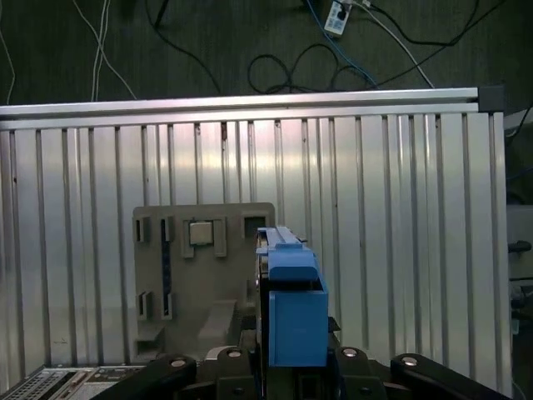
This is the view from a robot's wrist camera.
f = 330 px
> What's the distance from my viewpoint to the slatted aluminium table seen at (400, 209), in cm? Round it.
Looks like 49 centimetres.
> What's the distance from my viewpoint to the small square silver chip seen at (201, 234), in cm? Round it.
Looks like 48 centimetres.
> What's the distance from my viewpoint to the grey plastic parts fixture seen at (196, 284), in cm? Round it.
Looks like 48 centimetres.
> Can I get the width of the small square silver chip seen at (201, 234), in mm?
About 33 millimetres across.
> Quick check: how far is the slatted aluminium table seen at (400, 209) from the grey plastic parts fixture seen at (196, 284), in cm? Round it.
Around 32 centimetres, point to point.
